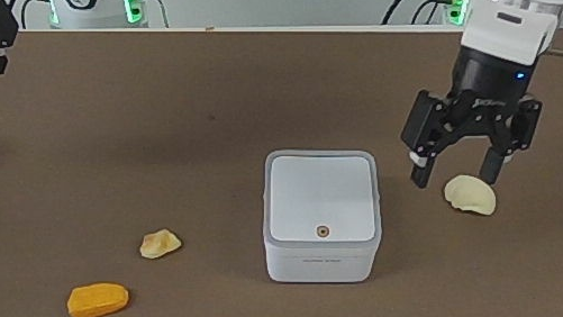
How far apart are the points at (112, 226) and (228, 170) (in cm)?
19.1
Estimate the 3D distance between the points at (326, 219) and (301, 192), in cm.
5.1
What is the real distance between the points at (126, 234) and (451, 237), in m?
0.470
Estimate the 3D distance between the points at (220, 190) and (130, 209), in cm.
13.5
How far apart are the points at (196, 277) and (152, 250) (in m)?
0.072
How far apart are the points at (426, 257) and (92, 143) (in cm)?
54.6
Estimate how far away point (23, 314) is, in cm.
92.0
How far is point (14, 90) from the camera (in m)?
1.148
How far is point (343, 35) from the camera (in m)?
1.243
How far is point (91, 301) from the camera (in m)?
0.900
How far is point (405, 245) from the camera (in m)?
0.994
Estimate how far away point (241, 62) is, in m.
1.202
